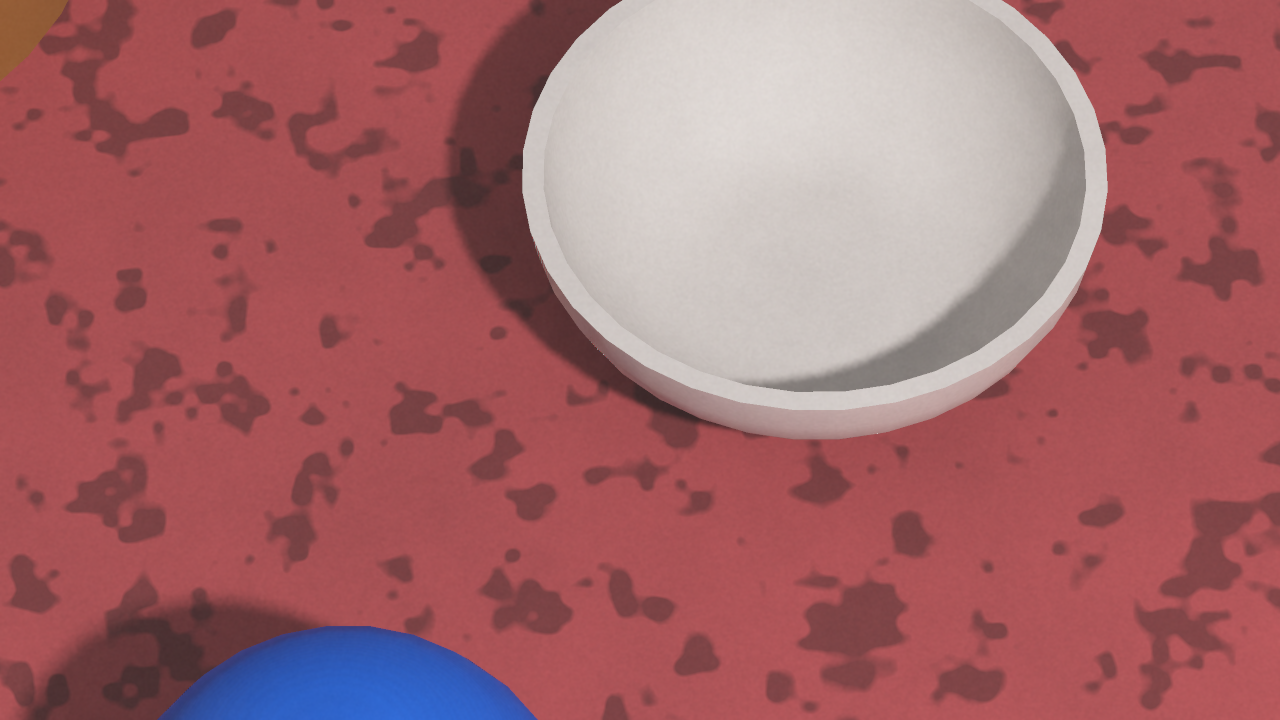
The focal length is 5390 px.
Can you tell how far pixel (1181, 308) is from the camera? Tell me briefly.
78 cm or so.
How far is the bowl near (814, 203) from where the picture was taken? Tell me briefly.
Looks like 78 cm.
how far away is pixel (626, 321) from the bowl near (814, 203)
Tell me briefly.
That's roughly 4 cm.
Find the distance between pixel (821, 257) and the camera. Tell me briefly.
Around 78 cm.
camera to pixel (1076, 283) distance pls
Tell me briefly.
About 74 cm.
